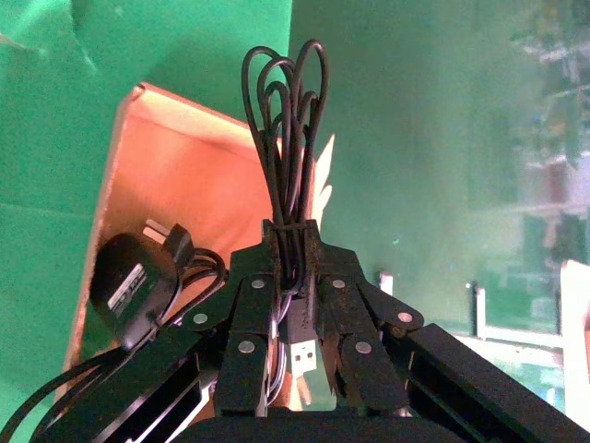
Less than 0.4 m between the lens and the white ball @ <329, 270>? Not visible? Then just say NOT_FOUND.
NOT_FOUND

Tell me the distance between the camera and the surface at <522, 72>. Use metres.
2.330 m

How far apart are the surface at <514, 48> and the box @ <174, 176> in real space, point to point (metres)? Not visible? Then just say NOT_FOUND.
2.481 m

